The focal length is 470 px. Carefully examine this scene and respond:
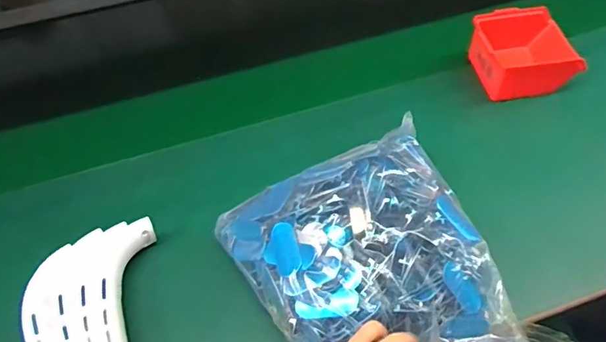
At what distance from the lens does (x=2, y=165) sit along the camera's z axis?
26.18 inches

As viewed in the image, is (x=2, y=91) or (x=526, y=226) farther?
(x=2, y=91)

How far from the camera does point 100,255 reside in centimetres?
50.4

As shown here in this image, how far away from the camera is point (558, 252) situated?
2.200 ft

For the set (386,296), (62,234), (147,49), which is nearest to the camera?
(386,296)

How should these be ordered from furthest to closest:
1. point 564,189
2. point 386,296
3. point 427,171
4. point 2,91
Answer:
point 2,91 > point 564,189 > point 427,171 > point 386,296

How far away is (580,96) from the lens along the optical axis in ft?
2.193

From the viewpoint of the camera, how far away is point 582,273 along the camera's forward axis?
653 millimetres

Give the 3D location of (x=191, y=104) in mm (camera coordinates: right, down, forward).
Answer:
(-163, -96, 721)

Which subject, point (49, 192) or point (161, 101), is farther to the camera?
point (161, 101)

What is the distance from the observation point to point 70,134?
681 millimetres

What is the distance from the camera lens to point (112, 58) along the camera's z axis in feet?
5.263

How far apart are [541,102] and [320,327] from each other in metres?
0.492

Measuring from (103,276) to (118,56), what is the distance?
1277mm

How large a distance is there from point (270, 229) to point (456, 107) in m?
0.374

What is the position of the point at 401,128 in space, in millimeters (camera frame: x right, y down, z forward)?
(121, -49, 571)

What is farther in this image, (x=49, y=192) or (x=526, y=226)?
(x=526, y=226)

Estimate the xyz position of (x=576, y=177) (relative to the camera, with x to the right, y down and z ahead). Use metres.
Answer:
(0.398, 0.010, 0.662)

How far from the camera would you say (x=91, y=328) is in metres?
0.452

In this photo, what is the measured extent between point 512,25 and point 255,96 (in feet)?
1.297

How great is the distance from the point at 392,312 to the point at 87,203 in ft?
1.374

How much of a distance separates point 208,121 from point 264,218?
29.9cm

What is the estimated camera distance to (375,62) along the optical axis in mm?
775
